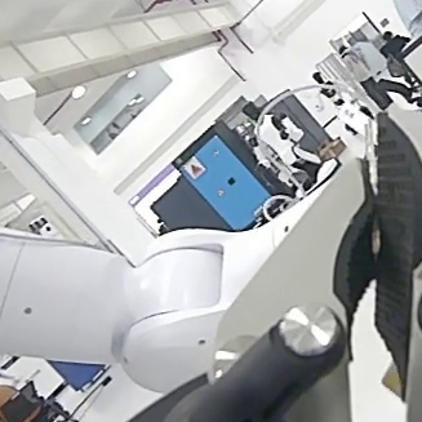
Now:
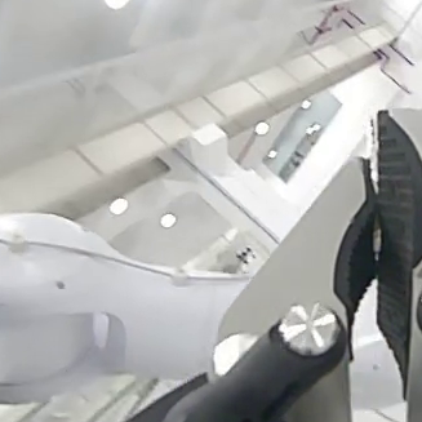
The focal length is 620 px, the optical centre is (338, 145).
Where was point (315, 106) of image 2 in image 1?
[142, 77]
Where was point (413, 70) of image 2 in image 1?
[251, 57]
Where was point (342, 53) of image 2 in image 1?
[179, 27]
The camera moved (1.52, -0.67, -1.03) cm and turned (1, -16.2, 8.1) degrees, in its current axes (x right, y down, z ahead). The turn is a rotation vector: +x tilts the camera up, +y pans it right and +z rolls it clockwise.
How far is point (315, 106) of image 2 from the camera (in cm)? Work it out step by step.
Same point in image 1: (142, 77)
Lens distortion: small
With the camera's turn undone = (142, 77) rotated by (-1, 16.2, -8.1) degrees = (317, 106)
Parallax in x = 317 - 315 = 2 px, too small to triangulate
Estimated depth ≈ 648.8 cm
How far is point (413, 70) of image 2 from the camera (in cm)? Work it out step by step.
Same point in image 1: (251, 57)
Lens distortion: small
With the camera's turn undone = (251, 57) rotated by (-1, 16.2, -8.1) degrees = (416, 69)
Parallax in x = 416 - 413 = 3 px, too small to triangulate
Estimated depth ≈ 651.4 cm
